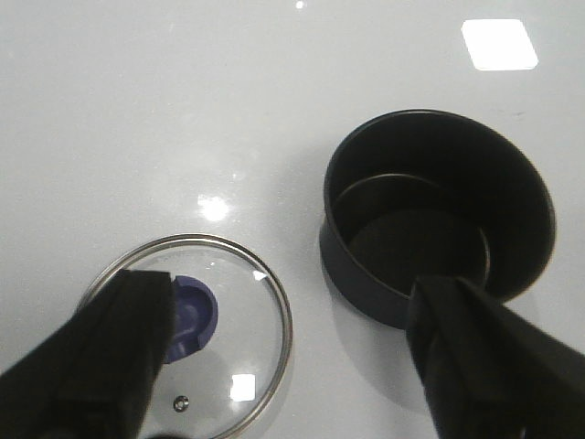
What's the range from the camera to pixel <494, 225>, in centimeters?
~38.4 centimeters.
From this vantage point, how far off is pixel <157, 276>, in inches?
~3.9 inches.
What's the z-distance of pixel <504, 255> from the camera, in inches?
~14.6 inches.
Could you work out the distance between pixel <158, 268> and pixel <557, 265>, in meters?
~0.347 meters.
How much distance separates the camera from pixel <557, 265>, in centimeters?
~39.9 centimeters.
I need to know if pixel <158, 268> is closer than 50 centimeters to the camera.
Yes.
